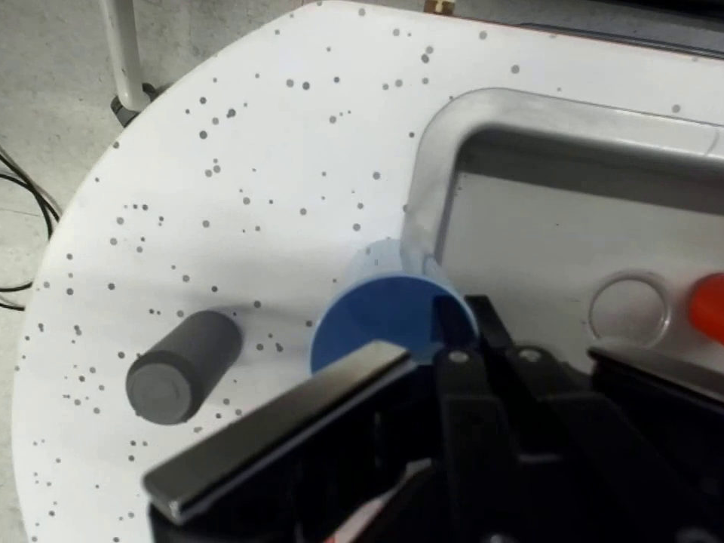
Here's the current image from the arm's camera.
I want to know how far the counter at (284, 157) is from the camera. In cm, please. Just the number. 23.1
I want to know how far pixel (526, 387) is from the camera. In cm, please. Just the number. 11.1
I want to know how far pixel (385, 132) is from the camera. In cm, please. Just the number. 22.4
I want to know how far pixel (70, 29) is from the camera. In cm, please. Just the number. 81.3
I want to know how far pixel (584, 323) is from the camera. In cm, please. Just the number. 28.0
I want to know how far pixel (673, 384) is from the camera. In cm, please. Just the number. 11.1
